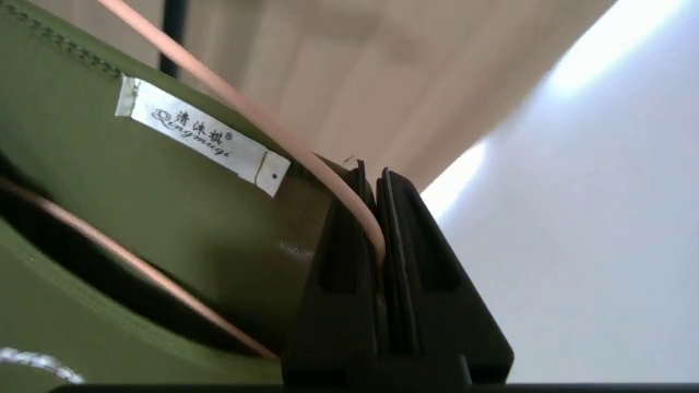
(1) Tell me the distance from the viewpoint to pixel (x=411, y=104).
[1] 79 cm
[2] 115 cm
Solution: 1
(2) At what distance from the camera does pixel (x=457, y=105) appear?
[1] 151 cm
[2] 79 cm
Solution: 2
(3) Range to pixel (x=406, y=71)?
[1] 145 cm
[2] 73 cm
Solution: 2
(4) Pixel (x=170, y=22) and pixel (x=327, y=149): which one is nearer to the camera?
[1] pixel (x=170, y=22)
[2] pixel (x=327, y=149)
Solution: 1
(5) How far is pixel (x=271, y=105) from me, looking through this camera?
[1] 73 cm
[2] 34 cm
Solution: 1
